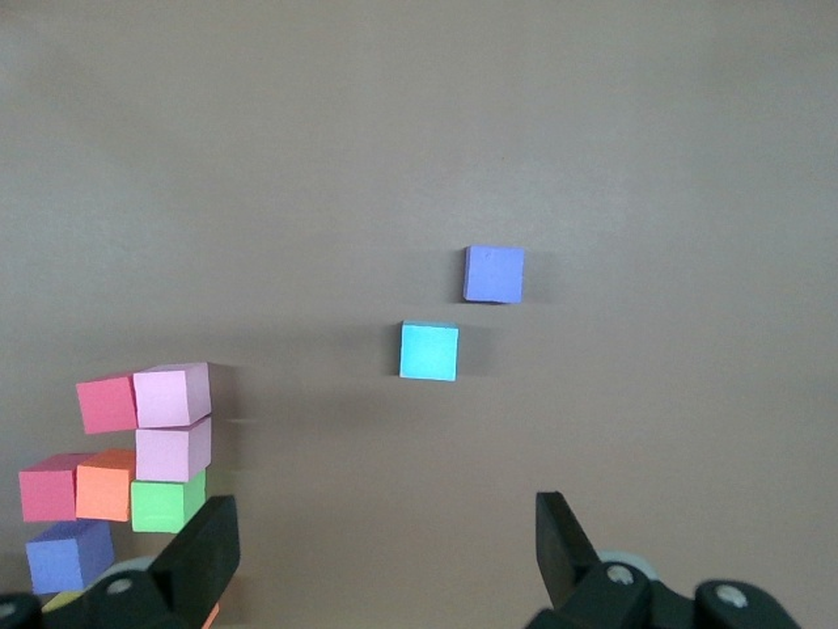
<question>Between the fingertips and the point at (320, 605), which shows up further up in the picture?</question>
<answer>The fingertips</answer>
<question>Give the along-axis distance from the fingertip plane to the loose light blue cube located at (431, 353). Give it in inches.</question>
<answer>Approx. 15.4 in</answer>
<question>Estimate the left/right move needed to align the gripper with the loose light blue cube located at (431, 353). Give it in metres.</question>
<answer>Right by 0.025 m</answer>
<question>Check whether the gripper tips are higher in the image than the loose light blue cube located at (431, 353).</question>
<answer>No</answer>
